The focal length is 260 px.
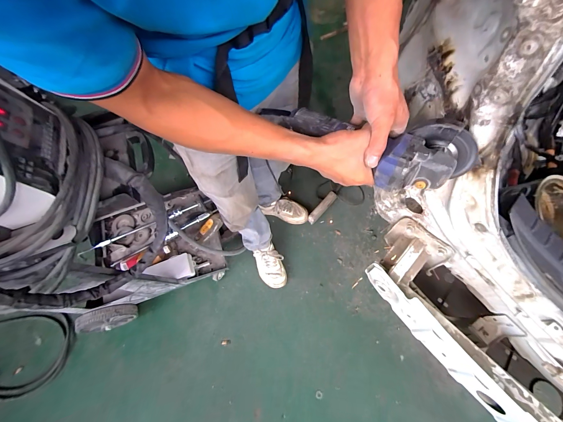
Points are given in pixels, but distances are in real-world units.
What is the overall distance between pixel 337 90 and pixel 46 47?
74.00 inches

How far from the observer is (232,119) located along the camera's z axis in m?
0.327

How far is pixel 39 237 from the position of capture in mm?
516

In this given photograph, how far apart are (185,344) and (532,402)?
1057 millimetres

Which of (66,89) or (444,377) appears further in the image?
(444,377)

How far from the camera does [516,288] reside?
1.339ft

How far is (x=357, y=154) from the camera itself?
35.7 cm

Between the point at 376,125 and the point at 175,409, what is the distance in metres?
1.168

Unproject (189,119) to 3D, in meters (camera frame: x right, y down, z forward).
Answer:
(-0.111, -0.110, 0.311)

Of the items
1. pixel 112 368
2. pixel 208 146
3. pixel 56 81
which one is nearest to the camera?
pixel 56 81

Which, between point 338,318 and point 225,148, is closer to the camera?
point 225,148

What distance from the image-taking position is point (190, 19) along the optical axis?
9.90 inches

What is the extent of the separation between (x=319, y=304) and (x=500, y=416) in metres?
0.613

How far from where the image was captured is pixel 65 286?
2.179ft

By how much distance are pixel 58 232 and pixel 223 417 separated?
858 mm

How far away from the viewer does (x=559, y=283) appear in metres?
0.358

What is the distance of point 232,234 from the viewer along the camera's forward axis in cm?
118.6

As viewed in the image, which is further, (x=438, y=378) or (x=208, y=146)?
(x=438, y=378)

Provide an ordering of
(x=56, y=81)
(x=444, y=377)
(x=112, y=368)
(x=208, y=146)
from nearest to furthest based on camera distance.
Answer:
(x=56, y=81) → (x=208, y=146) → (x=444, y=377) → (x=112, y=368)

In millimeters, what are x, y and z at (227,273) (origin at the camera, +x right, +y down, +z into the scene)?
(-239, 274, 1141)

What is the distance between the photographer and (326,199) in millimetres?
1207

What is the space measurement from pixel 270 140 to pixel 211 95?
94 mm

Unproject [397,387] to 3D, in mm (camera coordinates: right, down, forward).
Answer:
(422, 646, 944)
